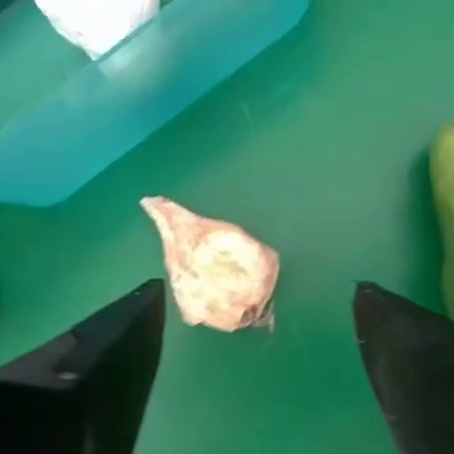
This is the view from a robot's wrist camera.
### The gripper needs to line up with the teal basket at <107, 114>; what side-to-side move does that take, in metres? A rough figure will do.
0.05 m to the left

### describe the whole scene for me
A pale garlic bulb lies on a green surface between two dark gripper fingers. At the top left is part of a translucent teal container with something white in or behind it. A yellow-green object is cut off at the right edge.

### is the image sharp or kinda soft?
Soft and a bit blurry

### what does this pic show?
A close-up wrist-camera view of a garlic bulb on a green surface, with dark gripper fingers on either side and part of a teal container at the top left.

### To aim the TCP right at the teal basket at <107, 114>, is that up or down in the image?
up

